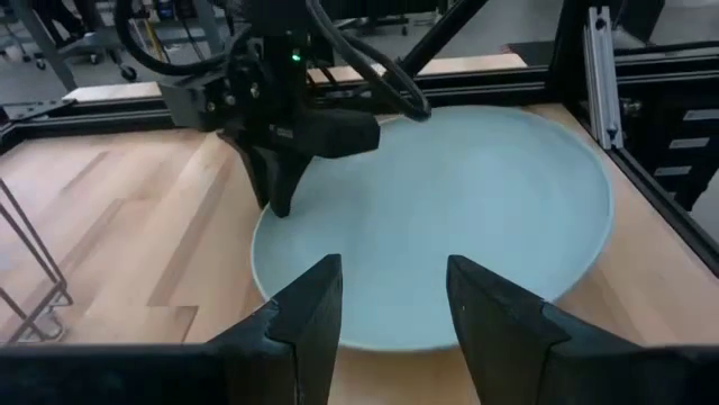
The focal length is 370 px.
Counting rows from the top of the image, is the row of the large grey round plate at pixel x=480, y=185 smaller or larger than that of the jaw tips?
The row number is smaller for the large grey round plate at pixel x=480, y=185.
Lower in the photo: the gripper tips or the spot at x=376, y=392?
The spot at x=376, y=392 is lower in the photo.
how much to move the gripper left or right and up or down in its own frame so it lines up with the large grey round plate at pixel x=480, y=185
It's 9.4 cm to the right and 3.8 cm down in the gripper's frame.
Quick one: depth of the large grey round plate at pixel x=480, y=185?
Maybe 32.5 cm.
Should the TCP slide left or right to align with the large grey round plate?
Going by the photo, right.
